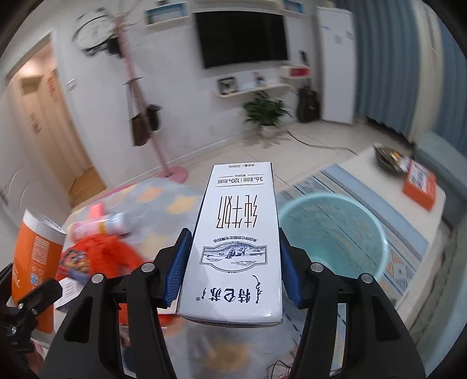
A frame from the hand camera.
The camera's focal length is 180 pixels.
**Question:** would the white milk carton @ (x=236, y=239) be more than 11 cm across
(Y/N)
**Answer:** N

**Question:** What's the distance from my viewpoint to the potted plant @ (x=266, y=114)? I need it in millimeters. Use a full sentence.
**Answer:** The potted plant @ (x=266, y=114) lies at roughly 1754 mm from the camera.

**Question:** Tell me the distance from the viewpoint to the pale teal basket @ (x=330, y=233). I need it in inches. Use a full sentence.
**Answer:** The pale teal basket @ (x=330, y=233) appears at a camera distance of 17.8 in.

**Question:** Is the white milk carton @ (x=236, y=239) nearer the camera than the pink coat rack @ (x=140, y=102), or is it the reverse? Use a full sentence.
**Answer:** Looking at the white milk carton @ (x=236, y=239) and the pink coat rack @ (x=140, y=102), the camera sits closer to the white milk carton.

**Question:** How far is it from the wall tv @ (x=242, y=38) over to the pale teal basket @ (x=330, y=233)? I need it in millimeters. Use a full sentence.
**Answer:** The wall tv @ (x=242, y=38) and the pale teal basket @ (x=330, y=233) are 1863 mm apart.

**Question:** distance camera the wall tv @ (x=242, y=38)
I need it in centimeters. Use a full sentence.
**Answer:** From where the picture was taken, the wall tv @ (x=242, y=38) is about 132.2 cm away.

